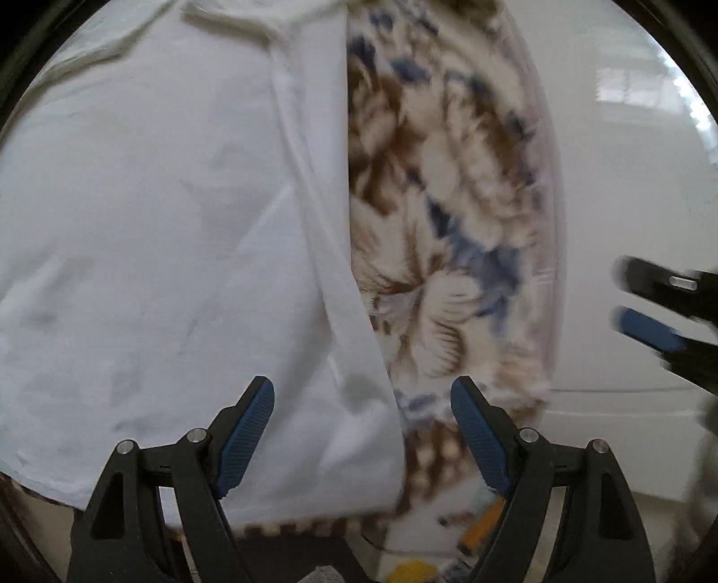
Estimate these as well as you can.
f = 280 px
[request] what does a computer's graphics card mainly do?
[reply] renders images for the display
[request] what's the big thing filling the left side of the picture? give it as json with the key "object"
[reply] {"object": "white cloth"}
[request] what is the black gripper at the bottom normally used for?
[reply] grabbing and holding things
[request] How far do you reckon point <347, 195> is from the white garment at <157, 247> (cm)? Just the number.
[reply] 22.9
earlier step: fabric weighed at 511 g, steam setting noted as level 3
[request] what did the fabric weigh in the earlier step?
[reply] the fabric weighed 511 g.
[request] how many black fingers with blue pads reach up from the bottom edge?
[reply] two fingers
